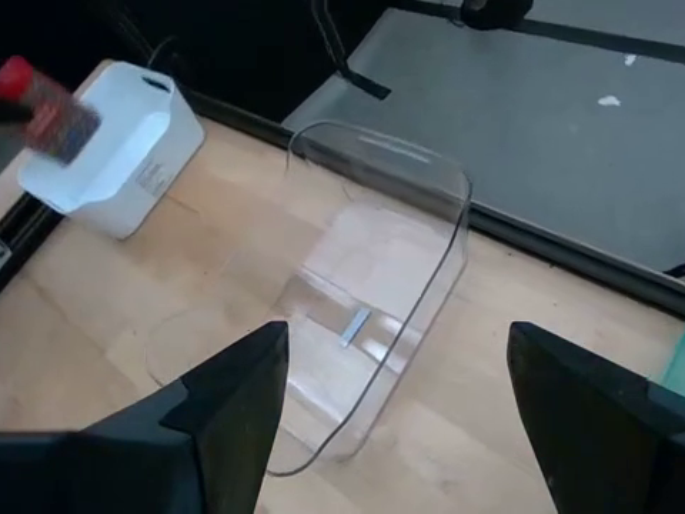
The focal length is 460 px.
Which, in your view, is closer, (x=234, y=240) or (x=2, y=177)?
(x=234, y=240)

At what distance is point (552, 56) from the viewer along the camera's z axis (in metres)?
1.519

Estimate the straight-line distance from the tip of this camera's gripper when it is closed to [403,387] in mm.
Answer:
297

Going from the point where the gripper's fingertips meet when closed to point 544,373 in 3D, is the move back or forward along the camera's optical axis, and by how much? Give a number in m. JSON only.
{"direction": "back", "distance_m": 0.022}

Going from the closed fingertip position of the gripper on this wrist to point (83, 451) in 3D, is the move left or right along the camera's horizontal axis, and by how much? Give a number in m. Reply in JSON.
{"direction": "left", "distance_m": 0.034}

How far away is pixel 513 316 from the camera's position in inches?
15.12

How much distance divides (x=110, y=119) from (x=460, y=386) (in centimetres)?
55.3

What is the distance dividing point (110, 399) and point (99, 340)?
2.87 inches

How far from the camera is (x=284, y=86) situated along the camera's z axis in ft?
5.394

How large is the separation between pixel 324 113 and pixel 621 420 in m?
1.764

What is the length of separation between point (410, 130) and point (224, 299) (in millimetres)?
1242

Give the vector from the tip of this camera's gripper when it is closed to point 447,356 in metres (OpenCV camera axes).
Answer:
(0.075, 0.065, 0.279)

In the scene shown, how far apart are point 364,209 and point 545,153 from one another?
1.108 m

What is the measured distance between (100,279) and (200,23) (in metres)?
1.039

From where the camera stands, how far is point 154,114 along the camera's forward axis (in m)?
0.638

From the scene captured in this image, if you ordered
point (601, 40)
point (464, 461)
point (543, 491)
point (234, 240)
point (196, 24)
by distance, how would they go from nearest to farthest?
point (543, 491), point (464, 461), point (234, 240), point (196, 24), point (601, 40)

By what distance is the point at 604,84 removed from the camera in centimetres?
141.1

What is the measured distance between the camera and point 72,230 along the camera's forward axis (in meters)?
0.609

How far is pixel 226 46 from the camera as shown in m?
1.411

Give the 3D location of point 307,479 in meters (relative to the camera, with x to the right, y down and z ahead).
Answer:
(-0.029, 0.185, 0.382)

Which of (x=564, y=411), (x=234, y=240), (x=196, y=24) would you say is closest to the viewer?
(x=564, y=411)

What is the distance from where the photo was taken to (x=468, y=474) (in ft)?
1.132

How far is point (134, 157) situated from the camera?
62.7 centimetres

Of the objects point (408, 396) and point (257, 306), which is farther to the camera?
point (257, 306)

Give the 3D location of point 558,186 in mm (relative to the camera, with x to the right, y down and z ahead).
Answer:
(627, -205, 1316)

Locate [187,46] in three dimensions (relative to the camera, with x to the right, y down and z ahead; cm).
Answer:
(-44.6, -60.6, 133.6)

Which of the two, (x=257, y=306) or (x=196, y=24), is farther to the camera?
(x=196, y=24)
